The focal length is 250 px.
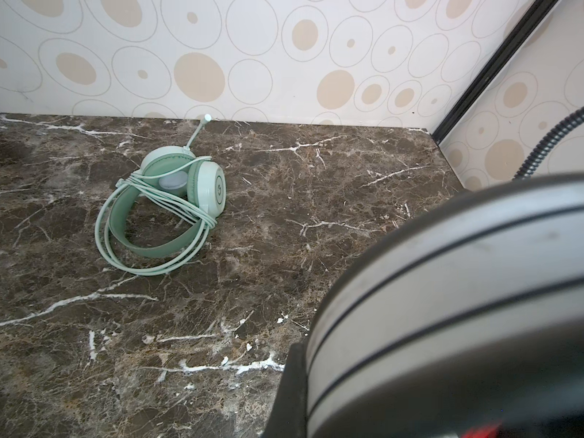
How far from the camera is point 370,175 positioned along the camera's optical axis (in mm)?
654

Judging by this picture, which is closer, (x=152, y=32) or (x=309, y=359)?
(x=309, y=359)

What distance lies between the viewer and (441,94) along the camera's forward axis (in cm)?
71.2

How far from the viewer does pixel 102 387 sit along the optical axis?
35.9 centimetres

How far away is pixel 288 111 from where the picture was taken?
679mm

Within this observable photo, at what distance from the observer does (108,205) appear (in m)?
0.490

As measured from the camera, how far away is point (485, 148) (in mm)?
693

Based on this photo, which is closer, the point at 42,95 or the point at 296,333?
the point at 296,333

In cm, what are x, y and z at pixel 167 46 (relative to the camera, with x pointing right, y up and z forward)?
(-24.5, 32.1, 51.0)

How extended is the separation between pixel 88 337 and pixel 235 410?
23.8cm

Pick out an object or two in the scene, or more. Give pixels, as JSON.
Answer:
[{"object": "bound mint-green headset", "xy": [162, 204]}]

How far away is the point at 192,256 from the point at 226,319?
11.8 centimetres

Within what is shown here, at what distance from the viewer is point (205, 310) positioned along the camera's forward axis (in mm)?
426

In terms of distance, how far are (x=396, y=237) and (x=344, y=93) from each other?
68.8cm

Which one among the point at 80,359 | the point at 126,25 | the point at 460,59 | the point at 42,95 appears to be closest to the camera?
the point at 80,359

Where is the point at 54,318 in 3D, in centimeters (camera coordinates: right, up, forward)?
(-34.6, -13.7, 39.1)

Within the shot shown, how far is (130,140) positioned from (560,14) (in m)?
1.010

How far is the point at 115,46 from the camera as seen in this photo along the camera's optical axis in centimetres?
49.7
